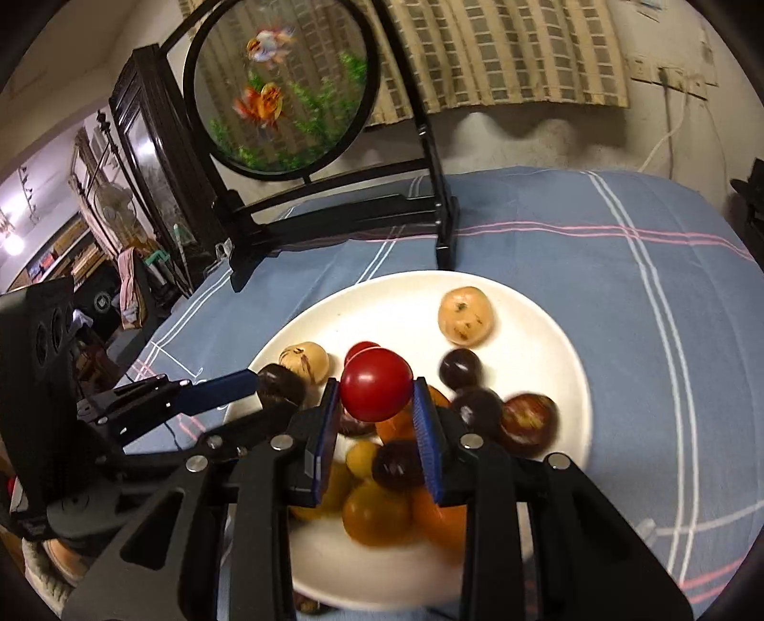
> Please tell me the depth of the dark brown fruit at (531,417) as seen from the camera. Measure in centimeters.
Its depth is about 13.7 cm.
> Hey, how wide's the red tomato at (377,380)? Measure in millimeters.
I'd put it at 29 mm.
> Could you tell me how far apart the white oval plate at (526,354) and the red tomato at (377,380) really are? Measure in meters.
Best guess: 0.127 m.
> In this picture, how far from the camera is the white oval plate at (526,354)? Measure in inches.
Its depth is about 7.3 in.
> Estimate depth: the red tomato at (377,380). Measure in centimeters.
The red tomato at (377,380) sits about 11.0 cm away.
